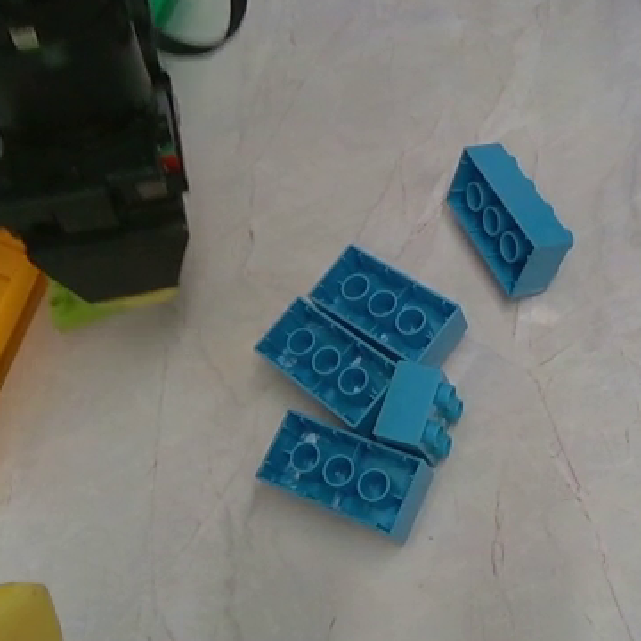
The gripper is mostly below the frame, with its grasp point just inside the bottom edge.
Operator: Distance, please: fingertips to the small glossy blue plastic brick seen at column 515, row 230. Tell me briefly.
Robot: 224 millimetres.
